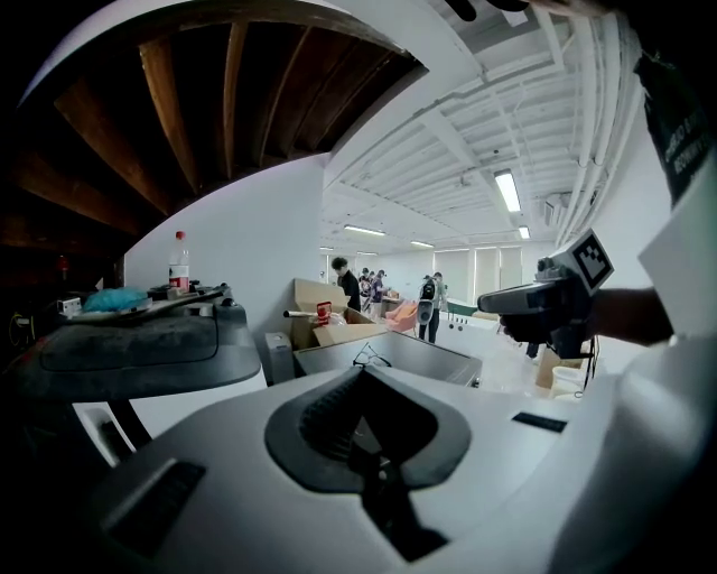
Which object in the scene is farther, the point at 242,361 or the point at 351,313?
the point at 351,313

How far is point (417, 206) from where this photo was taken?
3224 millimetres

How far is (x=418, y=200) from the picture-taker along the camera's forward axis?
289.5 cm

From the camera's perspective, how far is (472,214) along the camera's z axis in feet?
10.52

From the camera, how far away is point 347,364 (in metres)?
0.59

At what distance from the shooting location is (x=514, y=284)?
14.515 ft

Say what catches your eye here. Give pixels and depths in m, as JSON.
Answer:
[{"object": "grey machine", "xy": [385, 352], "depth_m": 0.698}]

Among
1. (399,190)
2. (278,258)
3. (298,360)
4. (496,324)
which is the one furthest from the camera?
(496,324)

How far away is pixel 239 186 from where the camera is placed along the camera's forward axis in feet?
3.70

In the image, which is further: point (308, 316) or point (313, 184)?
point (313, 184)

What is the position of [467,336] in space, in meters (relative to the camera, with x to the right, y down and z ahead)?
(2.182, 1.022, 2.966)

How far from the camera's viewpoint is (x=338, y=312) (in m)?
1.68

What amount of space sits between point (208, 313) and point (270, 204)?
1330 mm

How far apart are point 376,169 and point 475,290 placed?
5.44m

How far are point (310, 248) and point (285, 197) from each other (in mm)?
548

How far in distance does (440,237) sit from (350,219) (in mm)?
3122

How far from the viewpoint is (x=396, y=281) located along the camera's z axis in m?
5.95

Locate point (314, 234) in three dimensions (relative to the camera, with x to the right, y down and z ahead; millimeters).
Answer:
(-454, -526, 1675)
